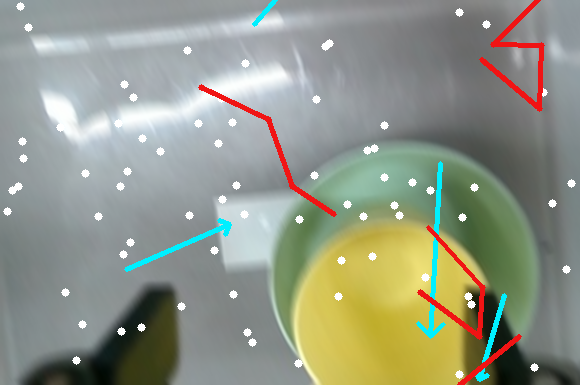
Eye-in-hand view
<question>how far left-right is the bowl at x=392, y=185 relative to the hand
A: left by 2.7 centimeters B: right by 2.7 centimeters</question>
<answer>B</answer>
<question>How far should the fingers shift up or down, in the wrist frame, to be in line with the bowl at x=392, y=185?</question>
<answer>Up by 0.9 centimeters.</answer>
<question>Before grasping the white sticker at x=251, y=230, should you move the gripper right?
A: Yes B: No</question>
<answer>B</answer>
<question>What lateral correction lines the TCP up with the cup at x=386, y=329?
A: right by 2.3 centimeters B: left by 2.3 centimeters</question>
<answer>A</answer>
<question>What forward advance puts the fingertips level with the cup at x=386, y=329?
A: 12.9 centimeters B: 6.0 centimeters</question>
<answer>A</answer>
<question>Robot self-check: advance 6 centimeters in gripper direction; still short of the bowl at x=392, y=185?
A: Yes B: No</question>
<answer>A</answer>
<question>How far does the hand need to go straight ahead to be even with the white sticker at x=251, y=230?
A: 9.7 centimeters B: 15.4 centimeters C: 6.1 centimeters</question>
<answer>B</answer>
